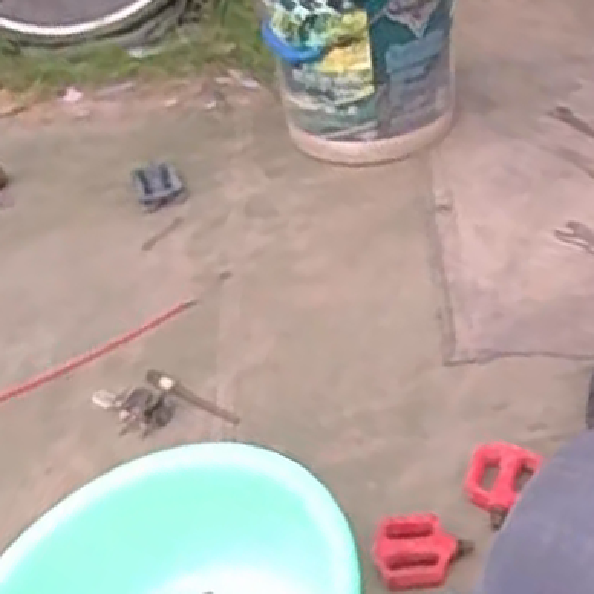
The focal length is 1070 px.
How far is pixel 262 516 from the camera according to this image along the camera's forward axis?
884 mm

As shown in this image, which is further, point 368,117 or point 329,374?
point 368,117

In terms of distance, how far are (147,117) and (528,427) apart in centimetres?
94.5

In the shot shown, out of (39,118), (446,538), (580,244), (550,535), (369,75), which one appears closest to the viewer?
(550,535)

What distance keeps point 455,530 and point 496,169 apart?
0.701 metres

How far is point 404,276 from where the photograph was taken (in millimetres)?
1349

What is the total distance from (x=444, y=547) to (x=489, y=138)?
2.664ft

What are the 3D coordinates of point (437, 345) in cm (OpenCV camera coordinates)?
(16.5, 5.7, 125.6)

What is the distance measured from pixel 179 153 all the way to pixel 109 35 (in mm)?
375

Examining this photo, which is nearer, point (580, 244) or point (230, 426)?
point (230, 426)

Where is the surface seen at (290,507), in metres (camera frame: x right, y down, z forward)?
(-0.005, 0.169, 0.862)

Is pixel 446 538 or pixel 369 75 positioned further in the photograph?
pixel 369 75

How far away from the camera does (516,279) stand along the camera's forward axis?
4.414ft

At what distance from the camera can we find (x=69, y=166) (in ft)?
5.709

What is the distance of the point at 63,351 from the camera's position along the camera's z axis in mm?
1391

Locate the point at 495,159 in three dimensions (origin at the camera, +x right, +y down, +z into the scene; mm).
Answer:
(296, -205, 1582)

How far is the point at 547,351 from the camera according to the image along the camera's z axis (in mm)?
1237

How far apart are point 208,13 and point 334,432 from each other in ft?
3.690

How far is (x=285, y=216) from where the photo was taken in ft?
4.665

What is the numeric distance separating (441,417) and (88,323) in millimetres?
512

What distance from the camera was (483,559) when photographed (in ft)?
3.241

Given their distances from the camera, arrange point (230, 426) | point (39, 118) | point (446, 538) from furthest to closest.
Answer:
point (39, 118)
point (230, 426)
point (446, 538)

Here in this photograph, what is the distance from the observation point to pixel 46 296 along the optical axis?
1.414 m
